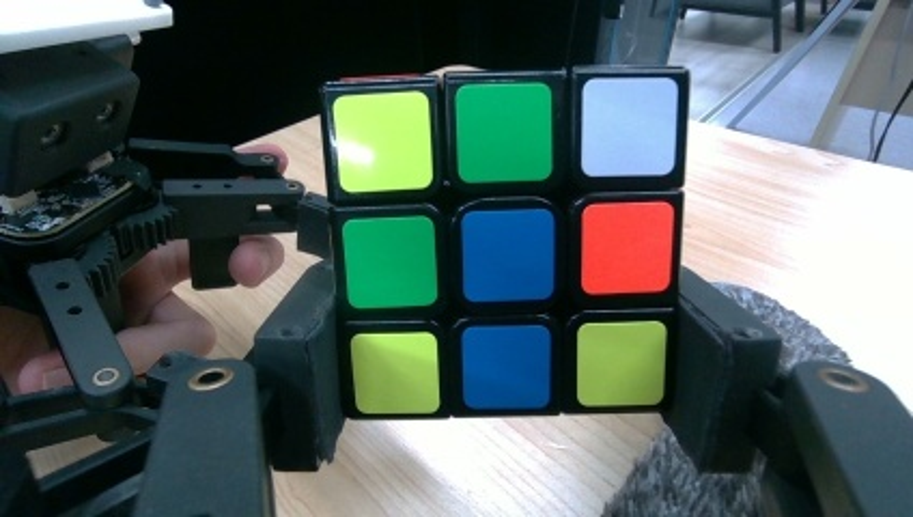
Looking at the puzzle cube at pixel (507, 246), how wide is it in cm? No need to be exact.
6 cm
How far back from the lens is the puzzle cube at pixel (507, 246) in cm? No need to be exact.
8 cm
